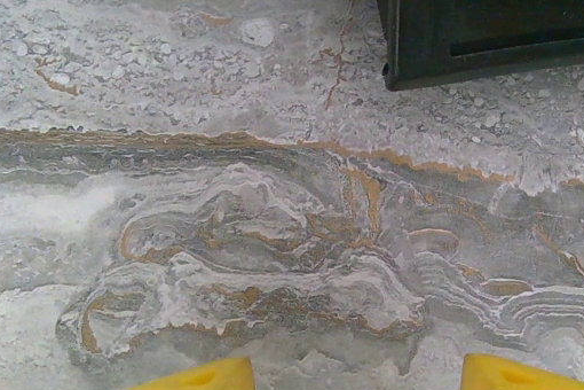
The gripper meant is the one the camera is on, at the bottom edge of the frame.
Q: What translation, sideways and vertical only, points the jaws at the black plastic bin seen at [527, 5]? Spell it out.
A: Right four centimetres and up seven centimetres
